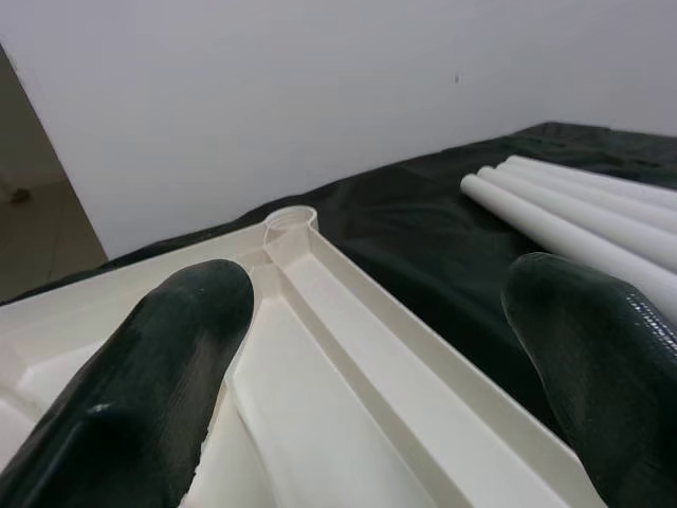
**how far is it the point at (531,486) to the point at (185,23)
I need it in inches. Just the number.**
20.0

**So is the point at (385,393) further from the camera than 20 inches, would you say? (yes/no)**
No

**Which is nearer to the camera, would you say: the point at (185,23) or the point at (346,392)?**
point at (346,392)

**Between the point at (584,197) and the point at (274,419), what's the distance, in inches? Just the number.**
14.7

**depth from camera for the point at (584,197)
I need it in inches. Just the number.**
17.4

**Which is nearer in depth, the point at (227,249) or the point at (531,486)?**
point at (531,486)

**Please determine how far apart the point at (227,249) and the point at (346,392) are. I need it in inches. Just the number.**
8.4

